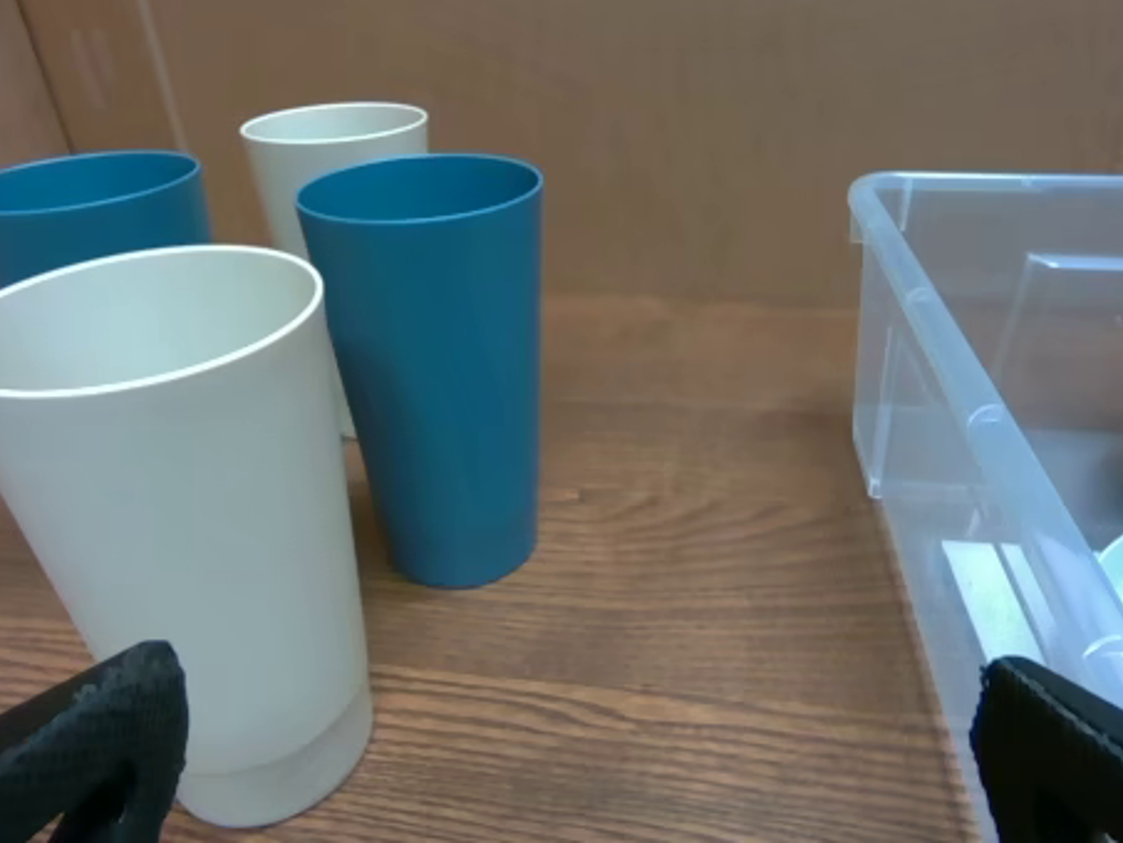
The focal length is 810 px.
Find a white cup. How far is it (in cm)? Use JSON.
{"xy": [135, 420], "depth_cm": 17.2}
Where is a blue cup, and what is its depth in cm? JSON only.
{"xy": [422, 221], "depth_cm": 25.5}
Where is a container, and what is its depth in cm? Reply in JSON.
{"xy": [1044, 281], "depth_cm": 39.9}
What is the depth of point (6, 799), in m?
0.07
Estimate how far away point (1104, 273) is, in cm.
39.4
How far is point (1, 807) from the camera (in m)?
0.07
